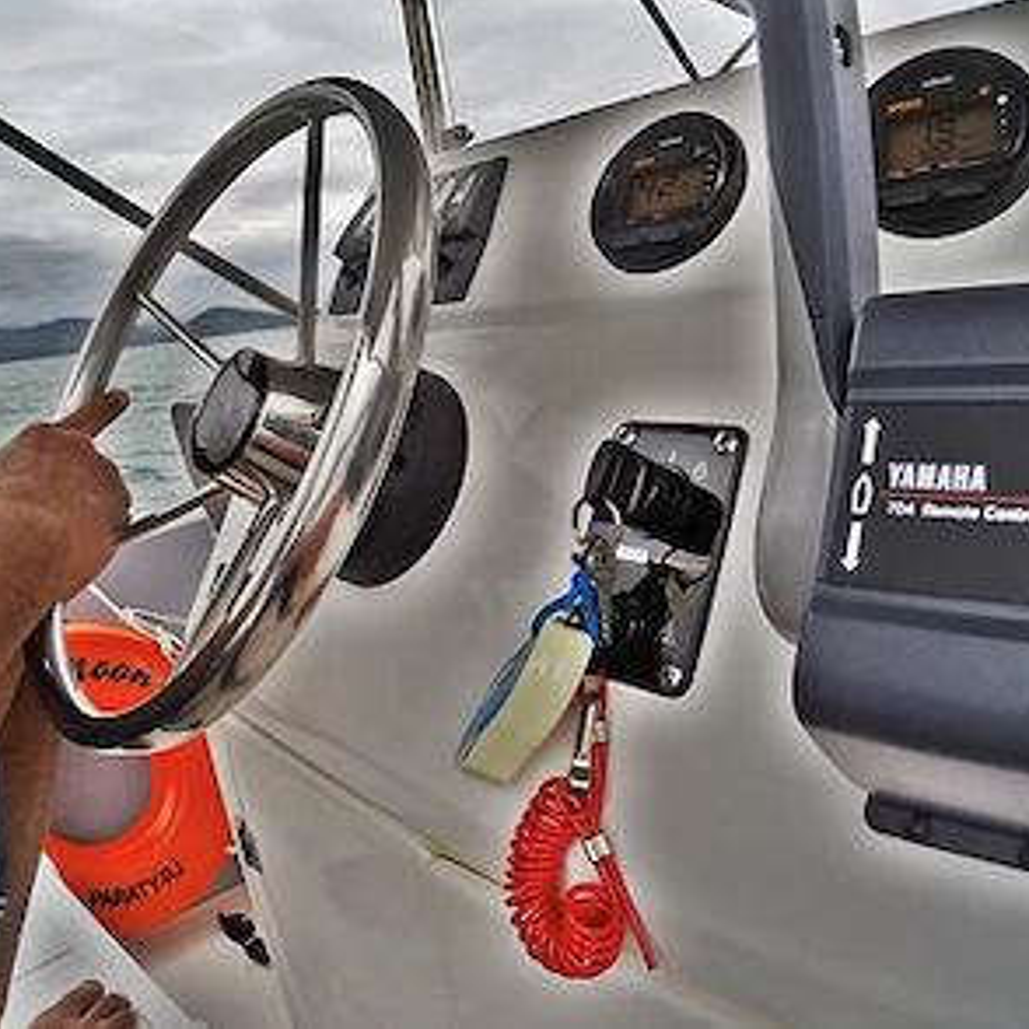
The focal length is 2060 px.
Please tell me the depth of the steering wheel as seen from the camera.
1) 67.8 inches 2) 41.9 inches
2
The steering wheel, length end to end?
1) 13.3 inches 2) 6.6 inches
1
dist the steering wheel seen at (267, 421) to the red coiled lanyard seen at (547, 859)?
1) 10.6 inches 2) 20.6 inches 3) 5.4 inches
1
